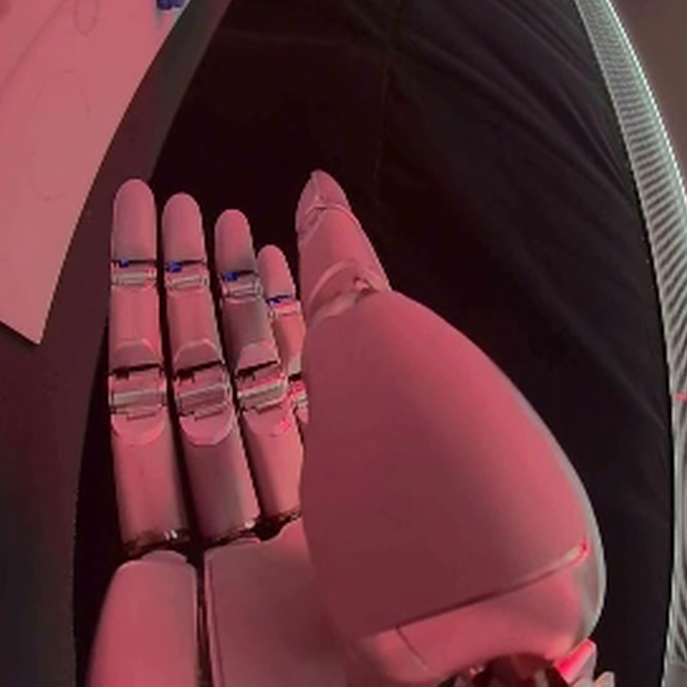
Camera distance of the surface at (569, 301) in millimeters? 801 millimeters
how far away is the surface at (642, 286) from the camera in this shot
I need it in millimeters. 954 millimeters
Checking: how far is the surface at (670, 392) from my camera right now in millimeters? 878 millimeters
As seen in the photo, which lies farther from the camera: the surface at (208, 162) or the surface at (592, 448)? the surface at (592, 448)
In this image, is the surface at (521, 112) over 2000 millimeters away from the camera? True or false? false
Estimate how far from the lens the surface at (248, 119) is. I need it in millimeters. 621 millimeters
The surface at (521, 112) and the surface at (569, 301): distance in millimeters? 538 millimeters
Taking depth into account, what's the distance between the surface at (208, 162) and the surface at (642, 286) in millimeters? 1416 millimeters
